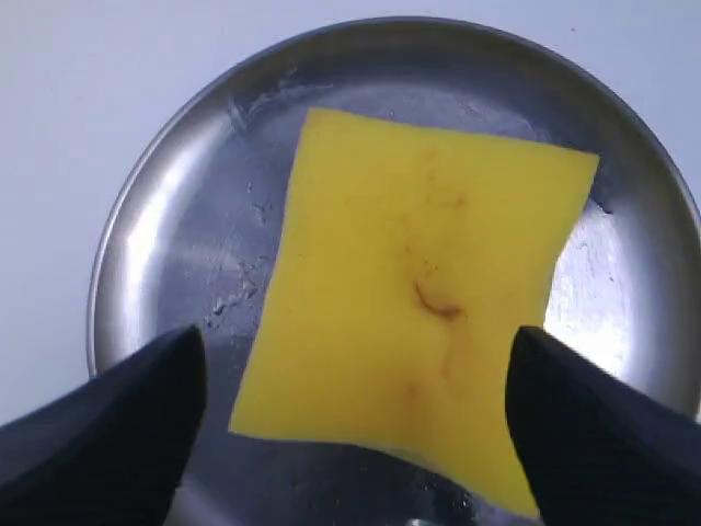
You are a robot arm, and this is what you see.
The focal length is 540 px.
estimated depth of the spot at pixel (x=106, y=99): 30 centimeters
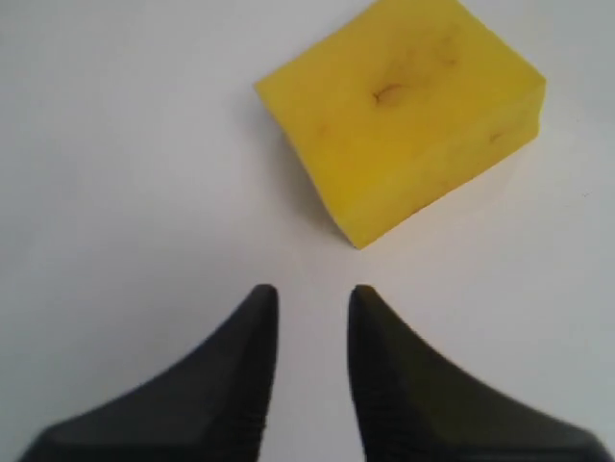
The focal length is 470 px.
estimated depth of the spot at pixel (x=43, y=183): 38 centimeters
